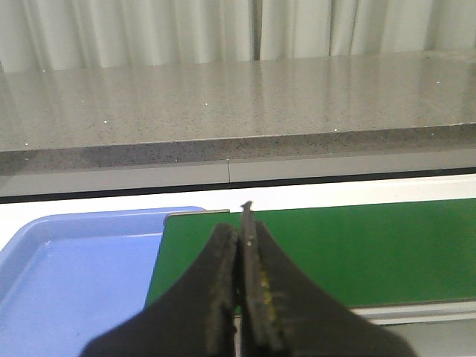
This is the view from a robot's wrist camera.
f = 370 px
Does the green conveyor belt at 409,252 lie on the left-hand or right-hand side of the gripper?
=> right
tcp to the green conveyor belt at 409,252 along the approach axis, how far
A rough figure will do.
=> roughly 21 centimetres
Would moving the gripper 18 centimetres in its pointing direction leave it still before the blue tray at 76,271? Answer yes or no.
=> yes
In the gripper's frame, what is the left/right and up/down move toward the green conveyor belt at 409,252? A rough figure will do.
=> 17 centimetres to the right, 14 centimetres down
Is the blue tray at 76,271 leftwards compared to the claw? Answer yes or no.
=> yes
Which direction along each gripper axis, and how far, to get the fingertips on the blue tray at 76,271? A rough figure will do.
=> 19 centimetres to the left, 21 centimetres down, 28 centimetres forward
